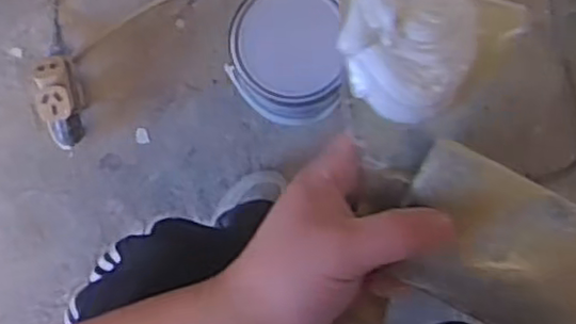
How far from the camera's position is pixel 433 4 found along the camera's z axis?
1.100 feet

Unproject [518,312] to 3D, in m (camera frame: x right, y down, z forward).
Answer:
(0.116, 0.075, 0.344)

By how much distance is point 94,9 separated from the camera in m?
1.00

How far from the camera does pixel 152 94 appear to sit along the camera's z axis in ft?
3.26

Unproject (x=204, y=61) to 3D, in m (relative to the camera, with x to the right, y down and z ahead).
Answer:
(-0.118, -0.143, 0.990)

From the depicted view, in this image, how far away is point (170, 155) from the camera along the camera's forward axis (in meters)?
0.98

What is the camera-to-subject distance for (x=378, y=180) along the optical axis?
35.8 centimetres

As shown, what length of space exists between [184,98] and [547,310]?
72.2 centimetres

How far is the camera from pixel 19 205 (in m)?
0.98

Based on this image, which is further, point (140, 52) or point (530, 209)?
point (140, 52)

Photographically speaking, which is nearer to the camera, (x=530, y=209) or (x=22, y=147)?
(x=530, y=209)

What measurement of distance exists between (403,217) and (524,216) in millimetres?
60

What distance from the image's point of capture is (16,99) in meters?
0.98

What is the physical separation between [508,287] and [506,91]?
2.271ft

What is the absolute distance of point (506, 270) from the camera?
1.117 ft

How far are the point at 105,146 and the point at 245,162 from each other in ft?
0.65

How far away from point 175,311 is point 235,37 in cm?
52.6

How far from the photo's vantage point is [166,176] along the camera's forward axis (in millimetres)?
977

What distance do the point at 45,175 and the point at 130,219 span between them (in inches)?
5.18

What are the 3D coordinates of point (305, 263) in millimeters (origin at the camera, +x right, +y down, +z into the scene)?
(9, 48, 332)

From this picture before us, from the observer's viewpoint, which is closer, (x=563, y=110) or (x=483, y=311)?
(x=483, y=311)
